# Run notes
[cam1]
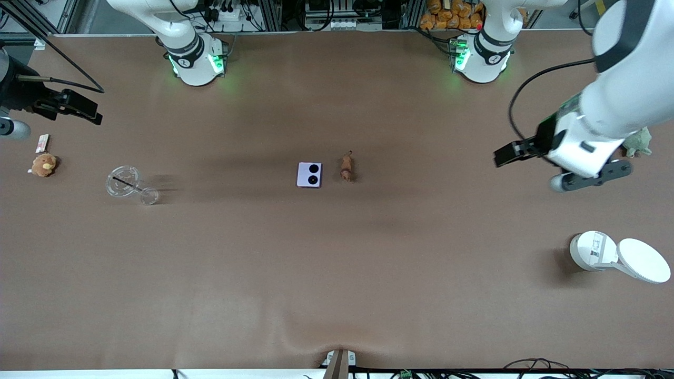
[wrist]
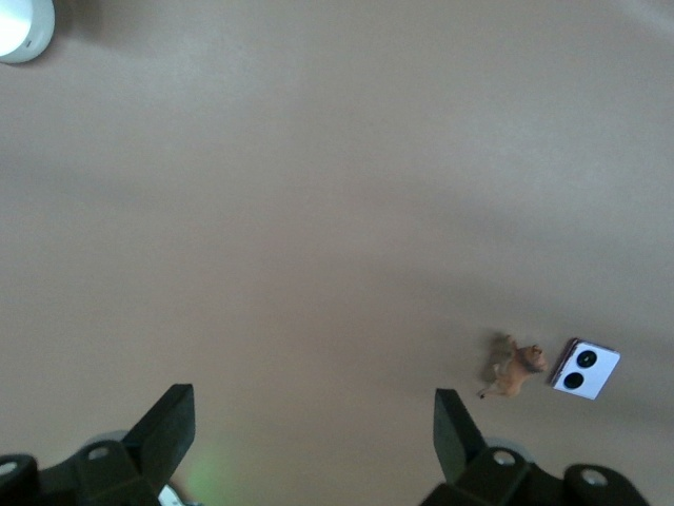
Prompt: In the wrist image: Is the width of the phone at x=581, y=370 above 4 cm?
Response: Yep

